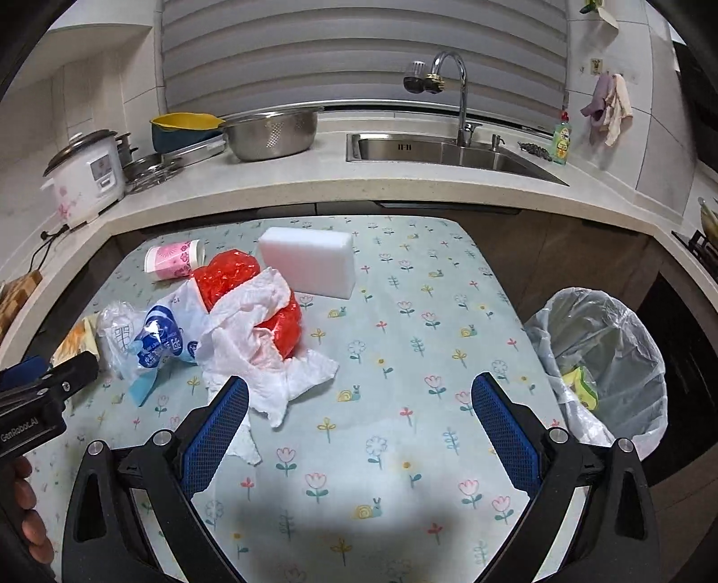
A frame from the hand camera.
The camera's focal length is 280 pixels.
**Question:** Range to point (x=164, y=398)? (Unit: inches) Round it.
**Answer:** 8 inches.

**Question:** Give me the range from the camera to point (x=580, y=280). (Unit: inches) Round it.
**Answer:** 24 inches.

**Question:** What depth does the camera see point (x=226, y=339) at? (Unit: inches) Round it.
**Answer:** 8 inches.

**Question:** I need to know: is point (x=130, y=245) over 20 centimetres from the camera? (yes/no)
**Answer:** Yes.

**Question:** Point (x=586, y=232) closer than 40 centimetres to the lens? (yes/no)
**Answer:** No.

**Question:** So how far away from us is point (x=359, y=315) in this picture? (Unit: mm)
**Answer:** 289 millimetres.

